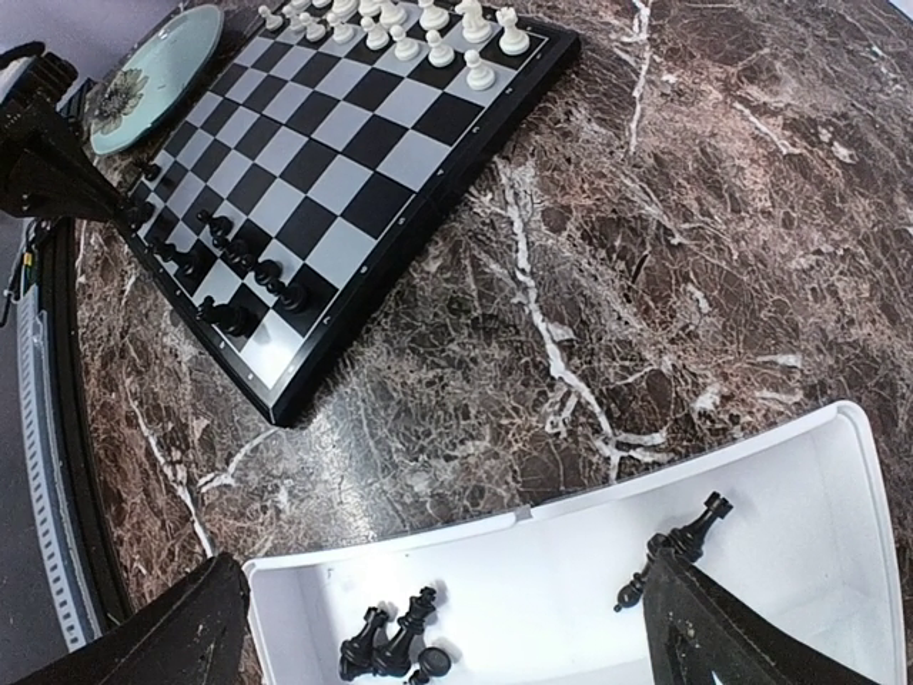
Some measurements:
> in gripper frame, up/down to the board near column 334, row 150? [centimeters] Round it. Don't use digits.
up by seven centimetres
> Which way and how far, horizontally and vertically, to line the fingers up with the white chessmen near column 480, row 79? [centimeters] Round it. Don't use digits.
right by two centimetres / up by eleven centimetres
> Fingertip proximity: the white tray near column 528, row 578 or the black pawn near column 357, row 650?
the white tray
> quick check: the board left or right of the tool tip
left
